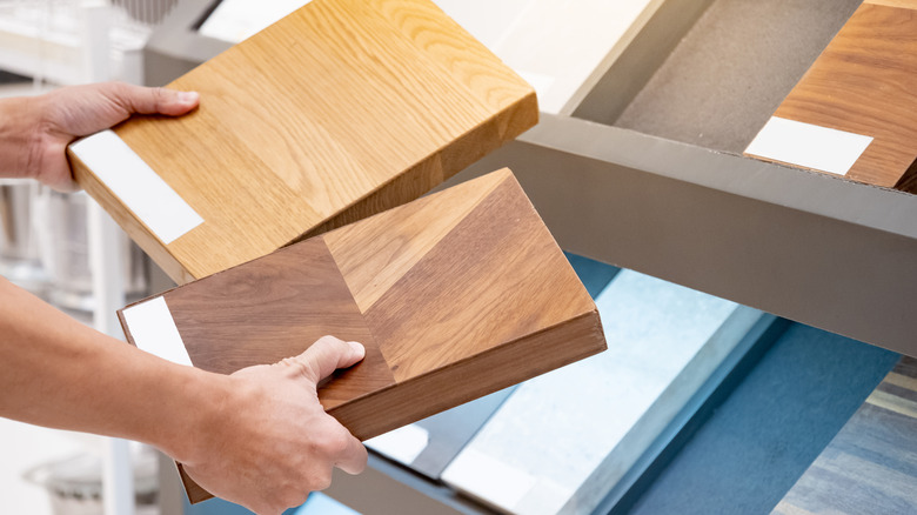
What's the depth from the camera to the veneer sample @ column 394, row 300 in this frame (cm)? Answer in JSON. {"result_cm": 87.1}
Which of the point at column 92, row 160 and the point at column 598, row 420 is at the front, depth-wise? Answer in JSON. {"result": "point at column 92, row 160"}
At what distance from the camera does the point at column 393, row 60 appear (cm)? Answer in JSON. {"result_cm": 100.9}
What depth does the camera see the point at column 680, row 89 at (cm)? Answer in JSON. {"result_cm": 114.8}
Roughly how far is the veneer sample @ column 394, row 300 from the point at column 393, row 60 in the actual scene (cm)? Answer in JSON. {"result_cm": 22.5}
